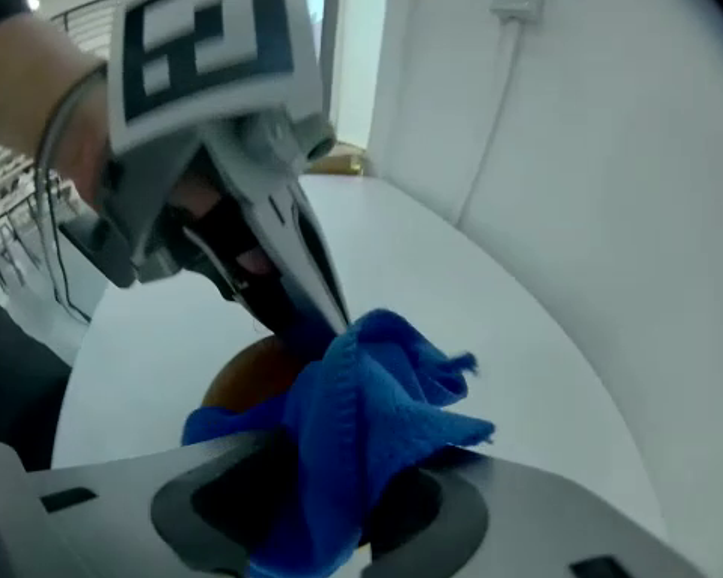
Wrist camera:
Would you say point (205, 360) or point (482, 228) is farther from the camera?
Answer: Point (482, 228).
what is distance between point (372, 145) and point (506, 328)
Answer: About 66.0 cm.
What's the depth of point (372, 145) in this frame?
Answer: About 68.0 cm.
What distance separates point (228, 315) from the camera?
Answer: About 19.4 cm.
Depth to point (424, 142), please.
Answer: About 54.2 cm.
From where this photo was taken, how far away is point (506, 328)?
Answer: About 28.1 cm.
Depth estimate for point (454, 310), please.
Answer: About 28.8 cm.
